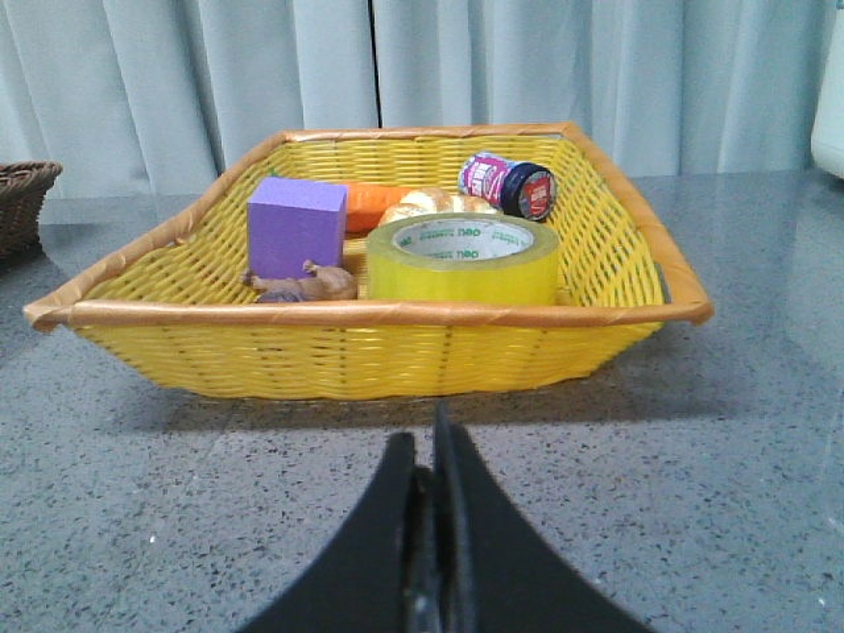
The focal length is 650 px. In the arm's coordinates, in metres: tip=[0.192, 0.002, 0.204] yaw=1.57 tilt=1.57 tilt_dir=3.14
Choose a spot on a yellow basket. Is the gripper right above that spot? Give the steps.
Yellow basket: at (397, 348)
Going straight down, the gripper lands: below the image
Offset right in the image ≈ -0.017 m
Offset up in the image ≈ 0.168 m
Image right, in the arm's axes = (cos(yaw), sin(yaw)) = (cos(1.57), sin(1.57)) = (0.001, 1.000)
Image up, in the arm's axes = (-sin(yaw), cos(yaw)) = (-1.000, 0.001)
Move = offset right * image right + offset up * image up = -0.017 * (0.001, 1.000) + 0.168 * (-1.000, 0.001) = (-0.168, -0.017) m
New position = tip + move = (0.192, 0.002) + (-0.168, -0.017) = (0.024, -0.015) m
Distance to move = sqrt((-0.168)^2 + (-0.017)^2) = 0.169 m
Lined up (within 0.02 m)? 0.169 >= 0.02, so no
